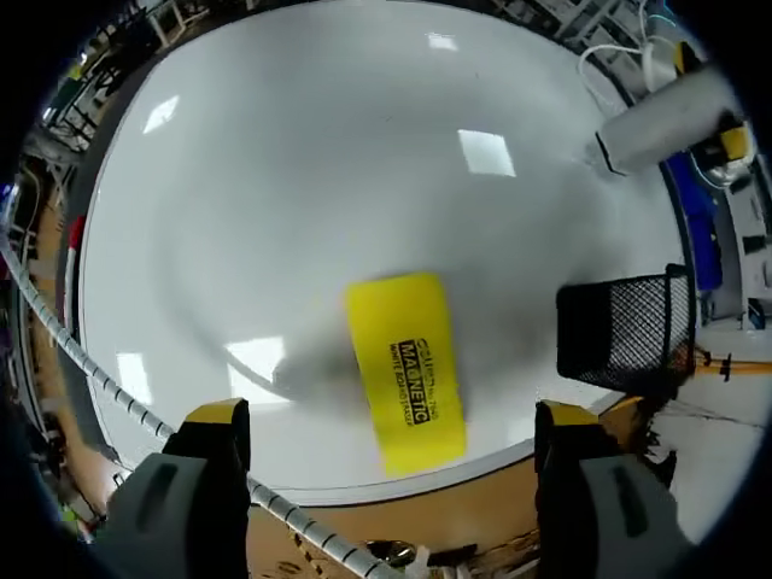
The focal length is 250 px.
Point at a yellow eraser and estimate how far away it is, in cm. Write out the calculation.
Location: (398, 314)
Opposite edges: (363, 383), (454, 362)
Span in the image = √((454 − 363)² + (383 − 362)²) = 93 px
True span ≈ 4.8 cm
Distance = focal length × true span / span in the image = 250 × 4.8 / 93 = 12.9 cm
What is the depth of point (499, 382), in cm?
15.5
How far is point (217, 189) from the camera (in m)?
0.14
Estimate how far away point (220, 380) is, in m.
0.13
